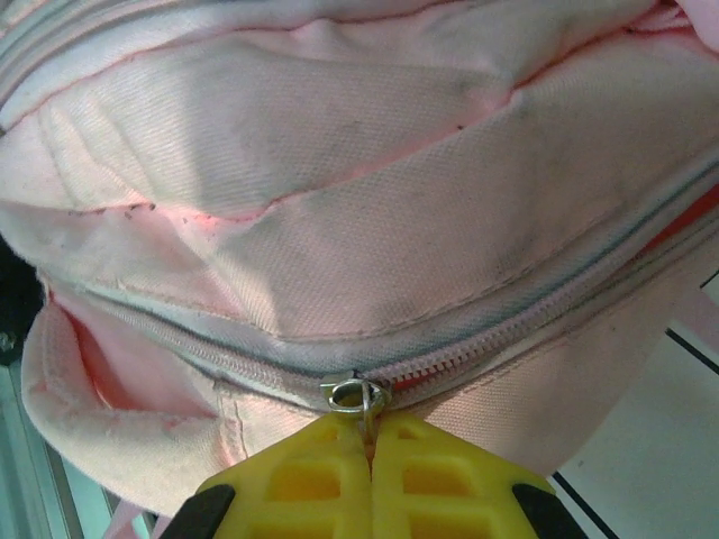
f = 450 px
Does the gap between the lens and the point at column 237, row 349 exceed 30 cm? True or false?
False.
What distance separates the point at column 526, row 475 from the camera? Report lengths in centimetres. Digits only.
6.5
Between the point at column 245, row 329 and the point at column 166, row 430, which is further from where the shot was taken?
point at column 166, row 430
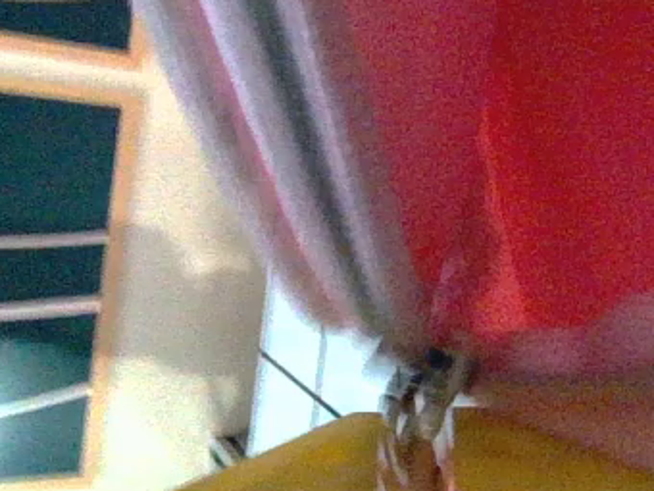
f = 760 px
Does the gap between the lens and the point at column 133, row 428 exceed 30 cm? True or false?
True.
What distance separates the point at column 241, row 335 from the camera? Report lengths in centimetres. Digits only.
70.1
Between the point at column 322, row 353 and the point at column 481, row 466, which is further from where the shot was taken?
point at column 322, row 353
